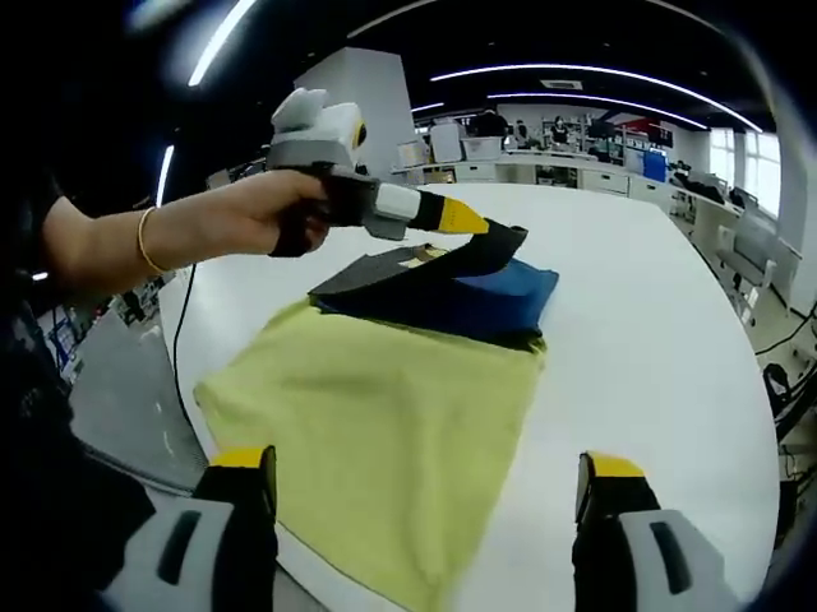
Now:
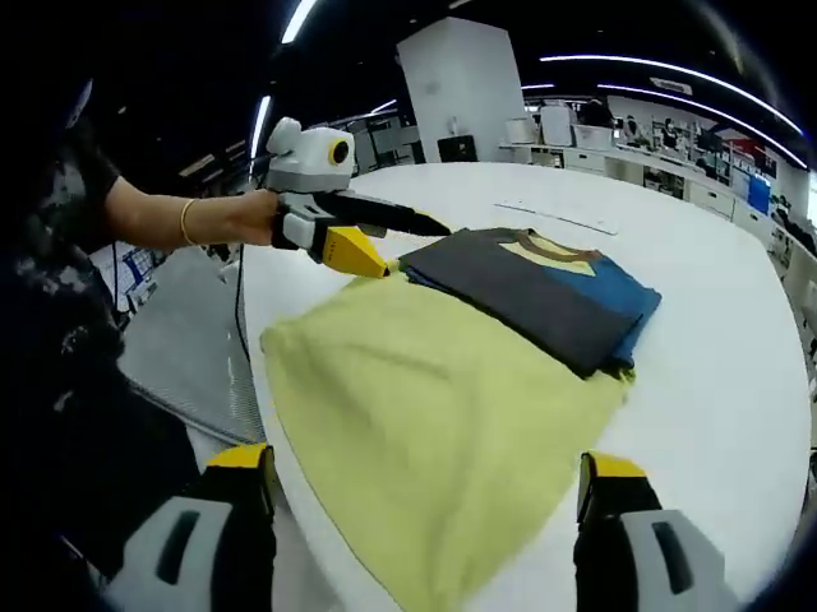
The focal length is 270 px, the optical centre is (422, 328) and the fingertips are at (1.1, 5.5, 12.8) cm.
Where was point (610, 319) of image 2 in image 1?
[512, 303]
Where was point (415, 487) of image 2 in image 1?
[373, 493]
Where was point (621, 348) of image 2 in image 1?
[526, 324]
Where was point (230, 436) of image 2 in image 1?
[185, 490]
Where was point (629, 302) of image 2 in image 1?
[528, 285]
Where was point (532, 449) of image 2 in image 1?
[470, 433]
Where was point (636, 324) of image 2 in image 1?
[537, 301]
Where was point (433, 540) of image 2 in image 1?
[407, 537]
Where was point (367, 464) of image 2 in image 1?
[324, 485]
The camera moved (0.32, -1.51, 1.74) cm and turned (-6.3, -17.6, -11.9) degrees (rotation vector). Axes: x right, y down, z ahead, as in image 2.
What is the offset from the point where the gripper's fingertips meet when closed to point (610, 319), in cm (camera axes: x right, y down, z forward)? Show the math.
Same point in image 1: (512, 303)
Lens distortion: too large to triangulate
Estimated depth: about 22.1 cm
Right of the camera: about 18.6 cm
Down from the camera: about -0.9 cm
Offset = (right, down, depth) - fingertips = (18.6, -0.9, 22.1) - (1.1, 5.5, 12.8) = (17.5, -6.4, 9.3) cm
Between the fingers? no
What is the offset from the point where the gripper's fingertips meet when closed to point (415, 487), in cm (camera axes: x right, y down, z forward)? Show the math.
Same point in image 1: (373, 493)
Lens distortion: large, but it has little effect on this depth
Corrected for the turn = (373, 493) rotated by (6.3, 17.6, 11.9) degrees = (429, 447)
Parallax in y = 447 - 487 = -40 px
Pixels from centre = 447 - 328 = 119 px
Depth = (focal length * move down - pixels from centre * move ahead) / parallax = (270 * (-1.51) - 119 * 1.74) / (-40) = (-407.7 - 207.06) / (-40) = -614.76 / (-40) = 15.4 cm
Right of the camera: about -0.5 cm
Down from the camera: about 10.4 cm
Offset = (right, down, depth) - fingertips = (-0.5, 10.4, 15.4) - (1.1, 5.5, 12.8) = (-1.6, 4.9, 2.6) cm
Between the fingers? no
